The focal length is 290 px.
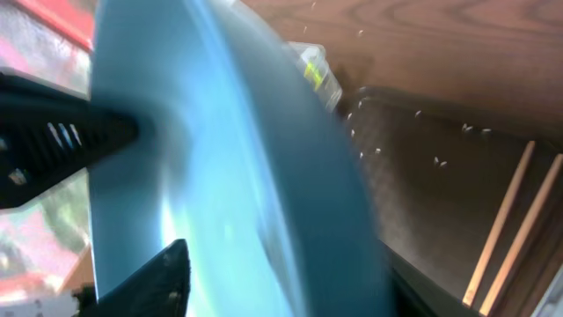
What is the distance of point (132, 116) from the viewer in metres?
0.174

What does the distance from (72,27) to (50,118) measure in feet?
2.737

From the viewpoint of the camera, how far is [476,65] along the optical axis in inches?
14.55

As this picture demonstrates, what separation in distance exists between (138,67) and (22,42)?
86.9cm

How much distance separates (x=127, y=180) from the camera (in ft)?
0.614

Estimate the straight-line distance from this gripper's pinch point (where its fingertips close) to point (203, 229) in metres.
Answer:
0.088

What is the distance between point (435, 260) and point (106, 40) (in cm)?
34.3

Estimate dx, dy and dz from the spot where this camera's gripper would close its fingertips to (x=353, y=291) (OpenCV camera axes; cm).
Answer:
(1.5, -0.7, -3.6)

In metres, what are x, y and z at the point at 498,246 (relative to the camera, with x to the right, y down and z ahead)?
(0.215, 0.087, 0.276)

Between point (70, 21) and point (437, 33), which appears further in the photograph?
point (70, 21)

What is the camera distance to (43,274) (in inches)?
34.74

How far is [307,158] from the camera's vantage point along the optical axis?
0.063 meters

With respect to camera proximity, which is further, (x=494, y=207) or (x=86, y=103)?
(x=494, y=207)

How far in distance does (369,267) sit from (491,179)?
1.046ft

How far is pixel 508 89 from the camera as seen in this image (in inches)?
13.17

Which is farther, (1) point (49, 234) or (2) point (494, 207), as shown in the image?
(1) point (49, 234)

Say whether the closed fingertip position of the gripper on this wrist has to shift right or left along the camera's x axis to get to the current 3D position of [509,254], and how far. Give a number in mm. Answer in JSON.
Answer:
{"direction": "right", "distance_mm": 220}

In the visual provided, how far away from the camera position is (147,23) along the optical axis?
11.6 centimetres

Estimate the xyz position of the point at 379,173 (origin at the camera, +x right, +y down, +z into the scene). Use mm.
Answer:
(136, 22, 384)

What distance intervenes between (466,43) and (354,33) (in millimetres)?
196

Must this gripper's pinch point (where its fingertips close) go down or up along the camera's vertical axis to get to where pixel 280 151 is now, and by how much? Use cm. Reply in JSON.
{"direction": "up", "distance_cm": 3.6}

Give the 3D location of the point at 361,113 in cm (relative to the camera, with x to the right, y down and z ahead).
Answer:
(12.7, -6.8, 44.2)

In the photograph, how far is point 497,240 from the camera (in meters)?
0.279

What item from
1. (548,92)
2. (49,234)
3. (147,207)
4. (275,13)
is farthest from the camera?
(49,234)

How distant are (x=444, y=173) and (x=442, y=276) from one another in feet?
0.378

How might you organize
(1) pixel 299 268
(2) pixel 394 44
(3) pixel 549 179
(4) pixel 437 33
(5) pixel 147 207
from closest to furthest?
(1) pixel 299 268
(5) pixel 147 207
(3) pixel 549 179
(4) pixel 437 33
(2) pixel 394 44

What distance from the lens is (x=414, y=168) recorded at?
0.358m
